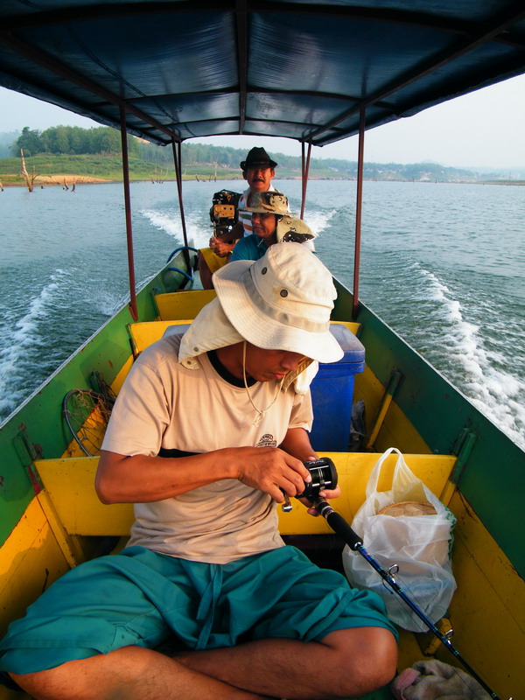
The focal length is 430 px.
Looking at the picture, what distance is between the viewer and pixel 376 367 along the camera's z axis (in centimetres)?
381

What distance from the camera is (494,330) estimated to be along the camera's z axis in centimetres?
894

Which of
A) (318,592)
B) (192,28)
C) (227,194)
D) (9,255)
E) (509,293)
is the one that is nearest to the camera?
(318,592)

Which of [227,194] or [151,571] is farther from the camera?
[227,194]

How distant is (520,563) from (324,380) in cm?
144

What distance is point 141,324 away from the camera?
4.01 metres

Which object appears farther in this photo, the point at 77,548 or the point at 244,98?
the point at 244,98

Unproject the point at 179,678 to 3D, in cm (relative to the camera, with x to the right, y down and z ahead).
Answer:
(-26, 104, 138)

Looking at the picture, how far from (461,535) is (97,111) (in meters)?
4.87

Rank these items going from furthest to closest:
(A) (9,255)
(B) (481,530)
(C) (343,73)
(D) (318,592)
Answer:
(A) (9,255) > (C) (343,73) > (B) (481,530) > (D) (318,592)

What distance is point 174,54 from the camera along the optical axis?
298cm

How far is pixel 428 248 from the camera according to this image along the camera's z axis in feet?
56.9

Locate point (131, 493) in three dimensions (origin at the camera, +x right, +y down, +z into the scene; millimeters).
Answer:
(-433, 473, 1437)

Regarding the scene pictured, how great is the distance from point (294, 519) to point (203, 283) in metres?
4.07

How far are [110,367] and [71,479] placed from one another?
1.61 meters

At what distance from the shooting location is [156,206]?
99.0 ft

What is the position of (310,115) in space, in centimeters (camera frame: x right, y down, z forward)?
(57, -279, 516)

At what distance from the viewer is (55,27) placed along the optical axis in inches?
91.5

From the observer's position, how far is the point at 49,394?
8.38ft

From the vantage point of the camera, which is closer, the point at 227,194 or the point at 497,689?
the point at 497,689

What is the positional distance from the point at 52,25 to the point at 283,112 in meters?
3.41

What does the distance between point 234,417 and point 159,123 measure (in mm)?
5116

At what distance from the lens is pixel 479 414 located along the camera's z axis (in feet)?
7.32
